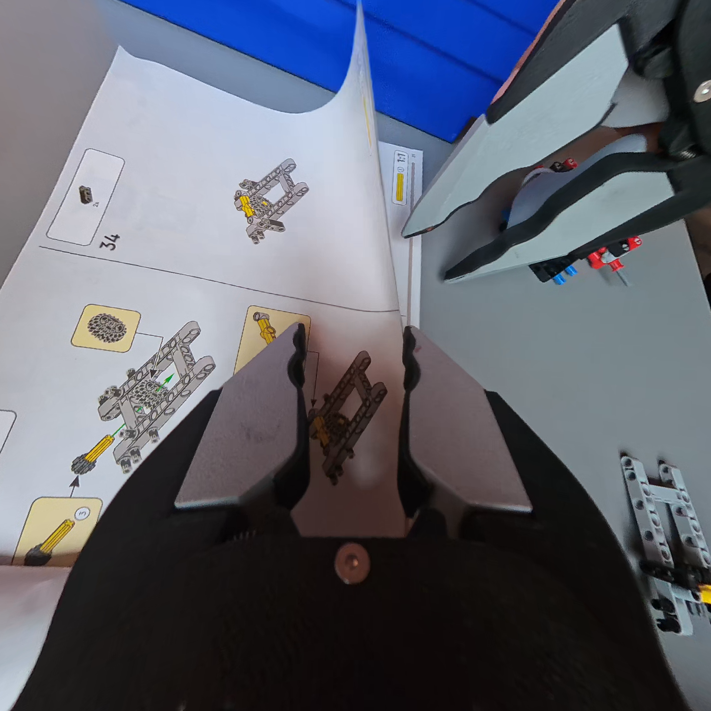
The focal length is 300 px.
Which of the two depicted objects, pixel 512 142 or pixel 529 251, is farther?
pixel 529 251

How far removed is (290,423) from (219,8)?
0.270 meters

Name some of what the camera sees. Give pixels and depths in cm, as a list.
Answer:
- grey table (538,365): 20.0 cm
- open instruction booklet (184,127): 17.7 cm
- blue bin (404,57): 19.5 cm

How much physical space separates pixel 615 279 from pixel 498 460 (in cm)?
27.1

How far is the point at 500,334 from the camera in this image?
7.84 inches

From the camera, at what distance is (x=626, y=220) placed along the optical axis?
13.5 centimetres

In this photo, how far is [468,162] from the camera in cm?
13.1

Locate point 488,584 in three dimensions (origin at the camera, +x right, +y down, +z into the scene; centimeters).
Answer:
(2.1, 3.6, 4.7)

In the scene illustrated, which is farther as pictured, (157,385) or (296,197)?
(296,197)

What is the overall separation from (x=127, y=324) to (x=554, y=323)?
26.1 centimetres

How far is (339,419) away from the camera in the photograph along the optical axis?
0.150 metres

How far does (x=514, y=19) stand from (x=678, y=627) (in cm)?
33.6

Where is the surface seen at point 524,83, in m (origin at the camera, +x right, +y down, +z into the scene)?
(0.061, -0.098, 0.108)

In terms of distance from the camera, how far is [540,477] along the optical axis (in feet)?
0.221

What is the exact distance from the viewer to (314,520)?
0.133m

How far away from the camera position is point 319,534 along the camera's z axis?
0.132 meters

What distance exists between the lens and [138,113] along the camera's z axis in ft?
0.559

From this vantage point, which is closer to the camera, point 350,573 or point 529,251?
point 350,573
